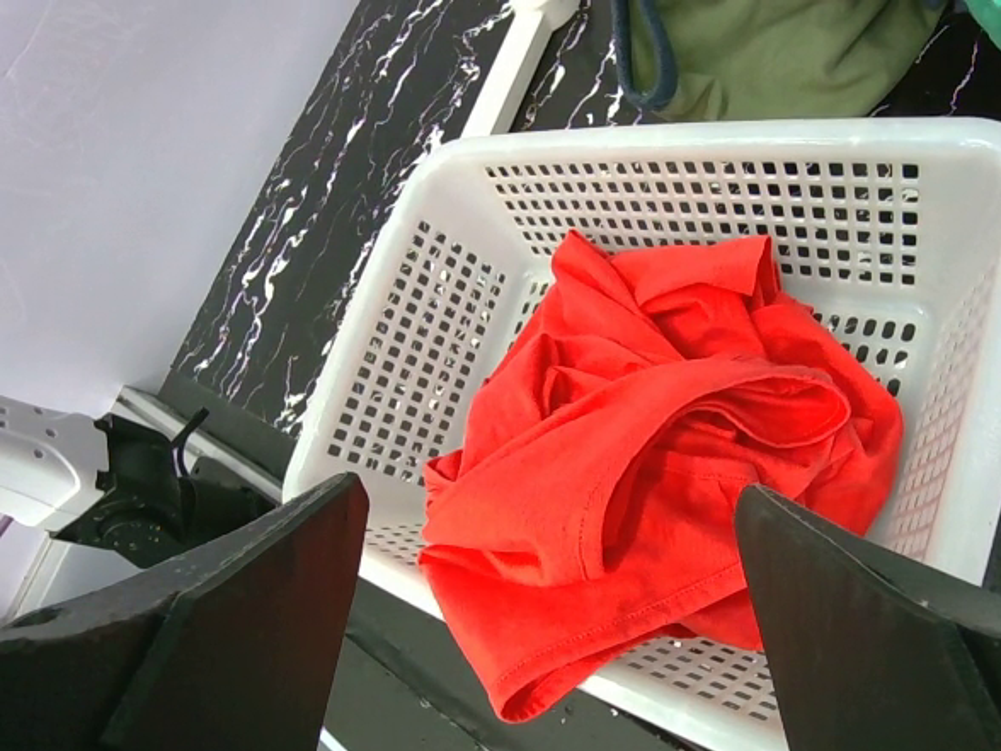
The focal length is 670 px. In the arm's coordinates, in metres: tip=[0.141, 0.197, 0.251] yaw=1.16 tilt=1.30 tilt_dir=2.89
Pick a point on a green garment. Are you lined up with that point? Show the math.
Green garment: at (755, 58)
Spot straight below the gripper: (787, 605)
Error right in the image: about 0.038 m (as if seen from straight overhead; perspective puts the point's pixel left of the landing spot)
Error up in the image: about 0.307 m
Image right, in the arm's axes = (cos(yaw), sin(yaw)) = (cos(1.16), sin(1.16)) = (0.399, 0.917)
Image up, in the arm's axes = (-sin(yaw), cos(yaw)) = (-0.917, 0.399)
Move = error right * image right + error up * image up = 0.038 * (0.399, 0.917) + 0.307 * (-0.917, 0.399) = (-0.266, 0.157) m
Goal = tip + move = (0.141, 0.197) + (-0.266, 0.157) = (-0.125, 0.354) m
Distance to move = sqrt((-0.266)^2 + 0.157^2) = 0.309 m
Lined up (within 0.02 m)? 0.309 >= 0.02, so no
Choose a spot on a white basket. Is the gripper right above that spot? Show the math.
White basket: at (909, 225)
Spot straight below the gripper: (787, 605)
Error right in the image: about 0.093 m
Error up in the image: about 0.160 m
Image right, in the arm's axes = (cos(yaw), sin(yaw)) = (cos(1.16), sin(1.16)) = (0.399, 0.917)
Image up, in the arm's axes = (-sin(yaw), cos(yaw)) = (-0.917, 0.399)
Move = error right * image right + error up * image up = 0.093 * (0.399, 0.917) + 0.160 * (-0.917, 0.399) = (-0.110, 0.149) m
Goal = tip + move = (0.141, 0.197) + (-0.110, 0.149) = (0.031, 0.346) m
Distance to move = sqrt((-0.110)^2 + 0.149^2) = 0.185 m
Lined up (within 0.02 m)? 0.185 >= 0.02, so no
